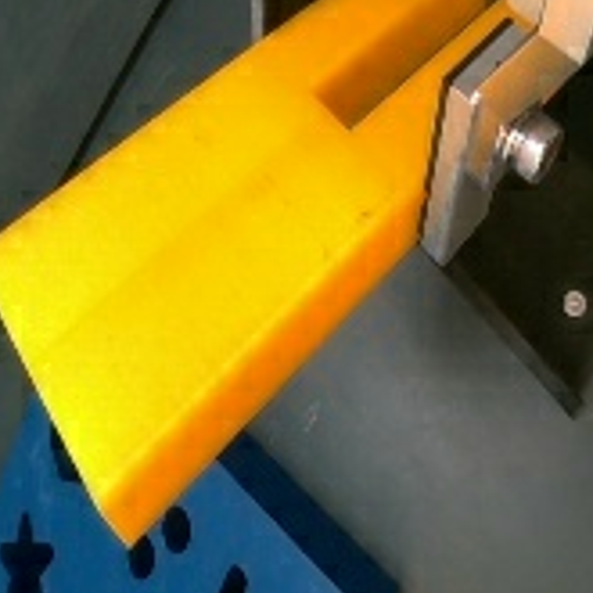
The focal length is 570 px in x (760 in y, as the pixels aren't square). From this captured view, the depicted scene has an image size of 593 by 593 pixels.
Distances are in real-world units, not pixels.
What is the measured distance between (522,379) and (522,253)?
4.9 cm

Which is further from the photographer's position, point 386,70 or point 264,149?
point 386,70

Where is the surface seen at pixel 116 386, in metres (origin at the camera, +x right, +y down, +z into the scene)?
(-0.033, 0.012, 0.107)

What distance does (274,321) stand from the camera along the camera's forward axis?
0.12 m

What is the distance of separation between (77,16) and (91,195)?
310 mm

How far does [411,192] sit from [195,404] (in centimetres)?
6.1

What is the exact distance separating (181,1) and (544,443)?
0.32 metres

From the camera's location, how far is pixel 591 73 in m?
0.25

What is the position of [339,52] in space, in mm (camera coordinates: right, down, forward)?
(12, -49, 148)

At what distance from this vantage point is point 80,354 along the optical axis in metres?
0.11

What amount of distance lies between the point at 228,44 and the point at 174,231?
0.28 m

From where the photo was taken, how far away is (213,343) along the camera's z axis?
11.2cm

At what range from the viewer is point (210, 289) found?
0.12 metres

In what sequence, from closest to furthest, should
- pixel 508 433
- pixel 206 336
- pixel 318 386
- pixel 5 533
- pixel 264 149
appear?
pixel 206 336 < pixel 264 149 < pixel 508 433 < pixel 318 386 < pixel 5 533

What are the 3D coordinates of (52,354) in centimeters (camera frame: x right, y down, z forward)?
(-4.6, 0.8, 11.0)

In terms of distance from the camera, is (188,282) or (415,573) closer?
(188,282)

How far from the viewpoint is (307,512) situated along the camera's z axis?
317 mm

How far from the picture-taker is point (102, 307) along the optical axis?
0.373 feet

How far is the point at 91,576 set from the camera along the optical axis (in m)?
0.33

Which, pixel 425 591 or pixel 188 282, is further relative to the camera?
pixel 425 591

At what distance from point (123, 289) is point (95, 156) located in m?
0.34

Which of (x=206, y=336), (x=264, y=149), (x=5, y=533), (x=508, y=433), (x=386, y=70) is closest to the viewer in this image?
(x=206, y=336)

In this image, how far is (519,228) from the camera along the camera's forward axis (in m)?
0.29
